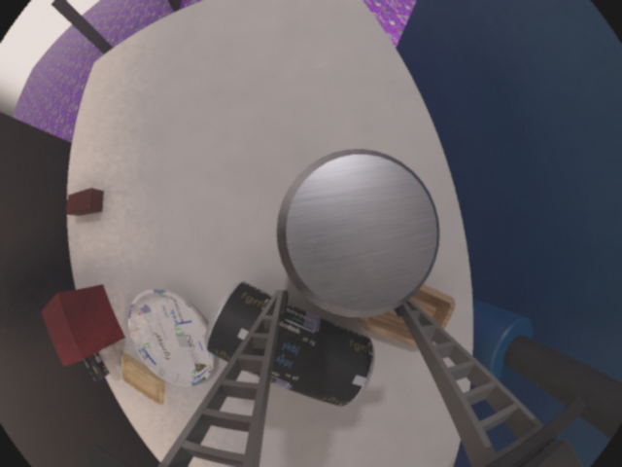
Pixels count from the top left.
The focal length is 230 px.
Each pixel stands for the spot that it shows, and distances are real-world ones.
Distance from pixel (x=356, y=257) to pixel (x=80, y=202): 323 mm
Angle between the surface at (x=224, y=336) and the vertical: 86 deg
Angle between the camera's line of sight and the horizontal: 88 deg
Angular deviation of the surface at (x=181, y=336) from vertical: 90 deg
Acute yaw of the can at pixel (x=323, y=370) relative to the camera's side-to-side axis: 25 deg
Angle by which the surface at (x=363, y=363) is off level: 41 deg
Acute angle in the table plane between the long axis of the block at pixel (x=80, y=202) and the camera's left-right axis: 2 deg
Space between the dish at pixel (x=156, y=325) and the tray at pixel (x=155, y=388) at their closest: 21 mm
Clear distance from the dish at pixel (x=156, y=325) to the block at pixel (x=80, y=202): 126 mm
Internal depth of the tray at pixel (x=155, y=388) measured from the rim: 8 mm
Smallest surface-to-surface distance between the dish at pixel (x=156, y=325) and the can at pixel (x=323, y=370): 10 mm
